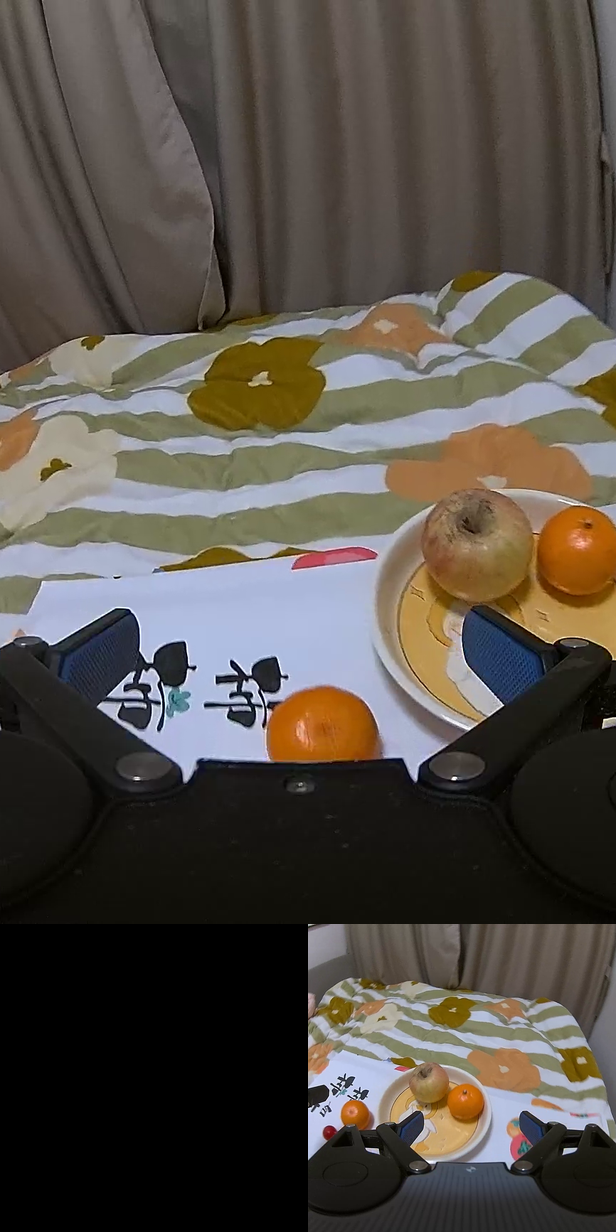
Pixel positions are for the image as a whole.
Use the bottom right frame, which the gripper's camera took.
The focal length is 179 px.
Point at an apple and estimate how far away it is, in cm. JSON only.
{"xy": [429, 1082], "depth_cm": 28.9}
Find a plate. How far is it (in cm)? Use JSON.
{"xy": [486, 1113], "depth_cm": 29.1}
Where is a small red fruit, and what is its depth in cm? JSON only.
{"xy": [330, 1132], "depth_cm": 24.1}
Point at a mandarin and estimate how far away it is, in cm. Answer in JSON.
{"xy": [465, 1101], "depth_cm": 28.5}
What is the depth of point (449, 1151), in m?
0.26
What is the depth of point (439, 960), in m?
1.01
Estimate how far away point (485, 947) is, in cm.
98.8
